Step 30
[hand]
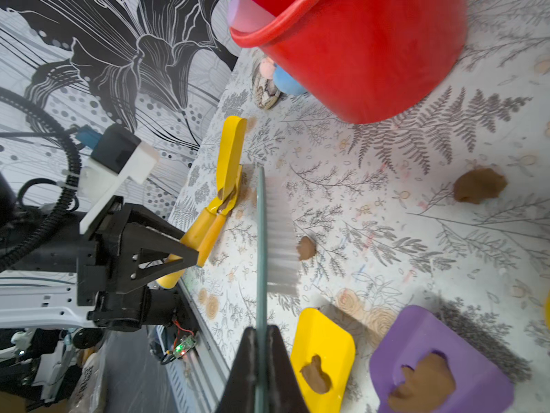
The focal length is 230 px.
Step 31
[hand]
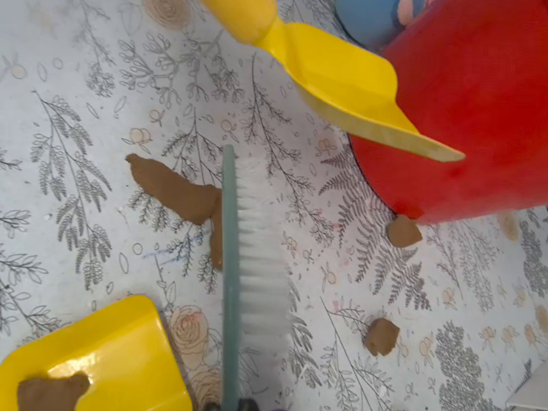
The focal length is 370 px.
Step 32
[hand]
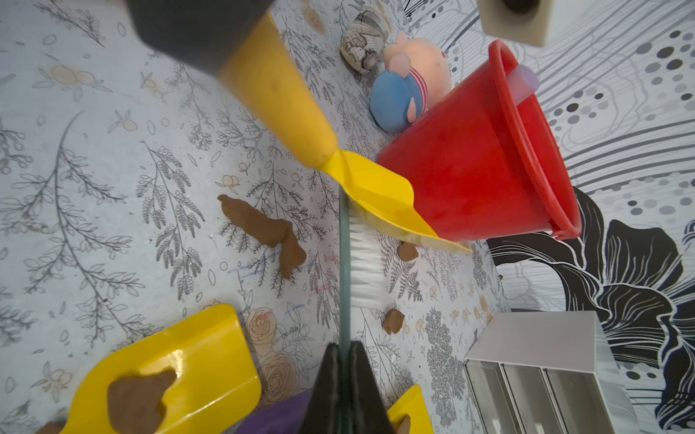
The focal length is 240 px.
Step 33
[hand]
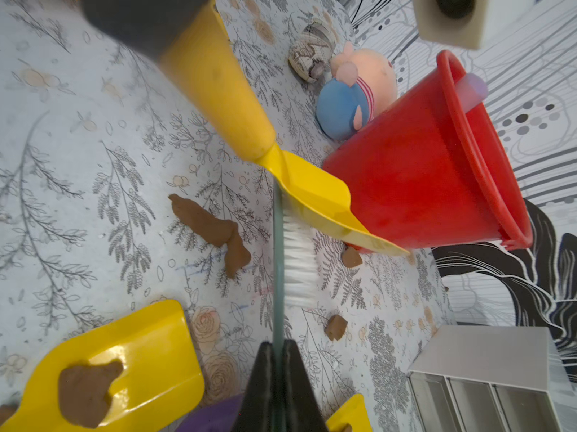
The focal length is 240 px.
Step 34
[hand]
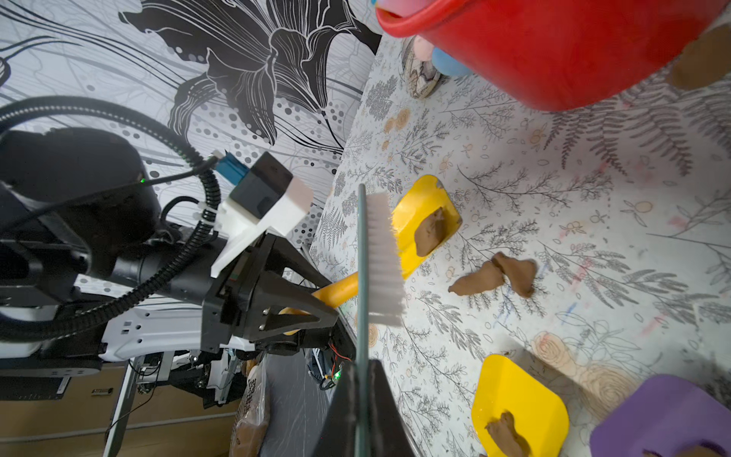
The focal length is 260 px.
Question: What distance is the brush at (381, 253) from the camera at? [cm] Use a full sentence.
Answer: The distance from the camera to the brush at (381, 253) is 12.1 cm.

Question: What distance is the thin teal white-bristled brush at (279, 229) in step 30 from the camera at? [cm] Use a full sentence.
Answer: The depth of the thin teal white-bristled brush at (279, 229) in step 30 is 12.2 cm.

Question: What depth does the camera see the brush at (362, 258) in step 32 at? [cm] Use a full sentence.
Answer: The estimated depth of the brush at (362, 258) in step 32 from the camera is 11.4 cm.

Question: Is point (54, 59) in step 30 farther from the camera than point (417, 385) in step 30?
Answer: Yes

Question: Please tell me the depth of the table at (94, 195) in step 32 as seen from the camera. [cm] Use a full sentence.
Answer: Seen from the camera, the table at (94, 195) in step 32 lies at a depth of 15.6 cm.

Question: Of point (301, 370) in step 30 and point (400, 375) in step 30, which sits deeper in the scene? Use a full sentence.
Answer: Ranking point (301, 370) in step 30 and point (400, 375) in step 30 by depth, the farther comes out as point (301, 370) in step 30.

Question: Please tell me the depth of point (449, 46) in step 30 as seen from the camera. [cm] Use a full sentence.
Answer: Point (449, 46) in step 30 has a depth from the camera of 23.3 cm.

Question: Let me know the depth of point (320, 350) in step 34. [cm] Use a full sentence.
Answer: Measured from the camera, point (320, 350) in step 34 is 53.3 cm away.

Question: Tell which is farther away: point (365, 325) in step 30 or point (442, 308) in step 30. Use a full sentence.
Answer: Depth comparison of point (365, 325) in step 30 and point (442, 308) in step 30: the farther is point (365, 325) in step 30.

